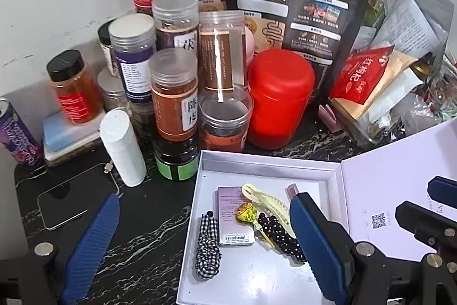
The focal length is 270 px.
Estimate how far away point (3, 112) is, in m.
0.329
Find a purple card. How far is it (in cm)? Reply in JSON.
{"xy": [233, 214], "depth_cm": 36.5}
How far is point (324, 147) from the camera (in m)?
0.461
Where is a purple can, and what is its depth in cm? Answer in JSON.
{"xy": [13, 136], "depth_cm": 35.5}
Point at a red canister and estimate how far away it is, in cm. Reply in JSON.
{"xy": [279, 97], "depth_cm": 36.2}
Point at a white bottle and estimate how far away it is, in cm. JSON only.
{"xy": [122, 144], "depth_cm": 32.8}
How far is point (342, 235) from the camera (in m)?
0.082
